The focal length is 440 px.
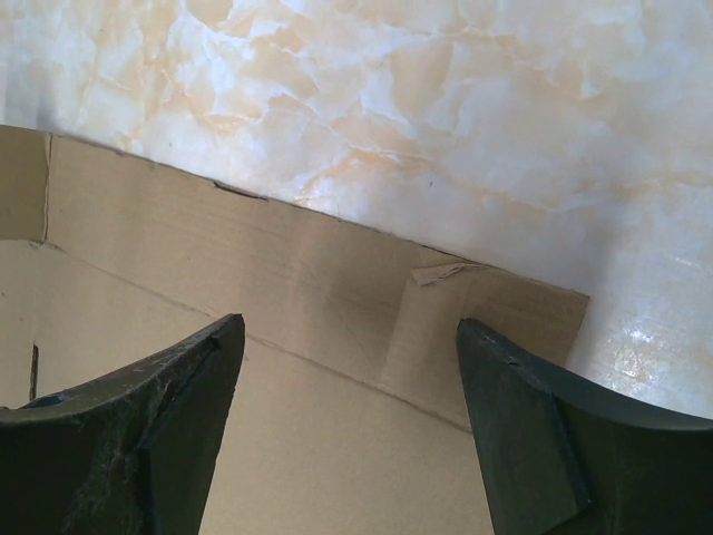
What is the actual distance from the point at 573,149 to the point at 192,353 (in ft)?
0.409

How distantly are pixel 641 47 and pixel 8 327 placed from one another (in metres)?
0.334

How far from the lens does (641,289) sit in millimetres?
132

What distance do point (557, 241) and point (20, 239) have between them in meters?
0.258

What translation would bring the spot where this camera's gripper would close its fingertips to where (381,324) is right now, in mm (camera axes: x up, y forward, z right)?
(0, 17, 13)

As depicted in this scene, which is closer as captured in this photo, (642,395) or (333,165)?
(642,395)

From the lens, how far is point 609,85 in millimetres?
128

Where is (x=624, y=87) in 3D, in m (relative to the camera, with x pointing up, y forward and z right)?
(0.054, 0.127, 0.079)

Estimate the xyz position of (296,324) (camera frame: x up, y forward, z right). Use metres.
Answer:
(-0.022, 0.180, -0.025)

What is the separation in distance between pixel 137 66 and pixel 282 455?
0.609 ft

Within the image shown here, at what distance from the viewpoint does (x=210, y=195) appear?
0.618ft

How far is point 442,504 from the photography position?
0.166 meters

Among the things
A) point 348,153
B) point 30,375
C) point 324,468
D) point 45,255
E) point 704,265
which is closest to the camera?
point 704,265

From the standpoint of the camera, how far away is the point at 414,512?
17.1 cm

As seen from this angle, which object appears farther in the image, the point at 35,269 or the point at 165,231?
the point at 35,269

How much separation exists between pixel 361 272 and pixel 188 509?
0.311 ft

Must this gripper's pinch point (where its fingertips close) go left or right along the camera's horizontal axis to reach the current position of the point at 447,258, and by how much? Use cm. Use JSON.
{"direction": "right", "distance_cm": 3.6}

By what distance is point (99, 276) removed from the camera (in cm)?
22.2

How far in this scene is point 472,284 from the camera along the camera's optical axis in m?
0.151

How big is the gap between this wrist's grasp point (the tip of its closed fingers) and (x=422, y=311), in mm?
30

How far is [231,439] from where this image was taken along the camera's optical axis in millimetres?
203

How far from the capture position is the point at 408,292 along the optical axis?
0.526 ft

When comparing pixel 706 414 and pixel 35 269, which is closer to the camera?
pixel 706 414

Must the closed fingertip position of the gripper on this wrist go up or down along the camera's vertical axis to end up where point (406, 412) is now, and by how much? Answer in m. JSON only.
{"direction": "down", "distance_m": 0.034}

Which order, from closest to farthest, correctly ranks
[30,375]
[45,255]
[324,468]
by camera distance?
1. [324,468]
2. [45,255]
3. [30,375]

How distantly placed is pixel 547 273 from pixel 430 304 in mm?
41

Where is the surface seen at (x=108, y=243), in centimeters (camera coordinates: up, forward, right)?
(1.4, 21.6, -12.4)
